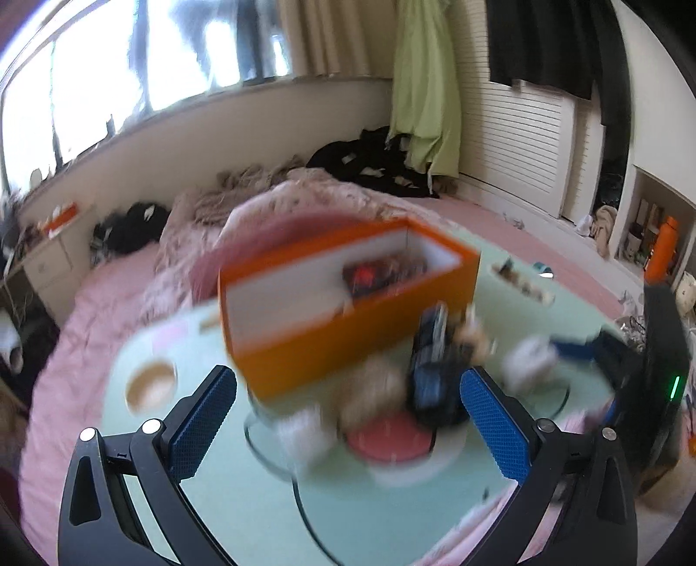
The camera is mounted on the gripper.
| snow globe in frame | nope |
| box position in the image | (348, 314) |
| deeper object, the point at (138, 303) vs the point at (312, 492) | the point at (138, 303) |
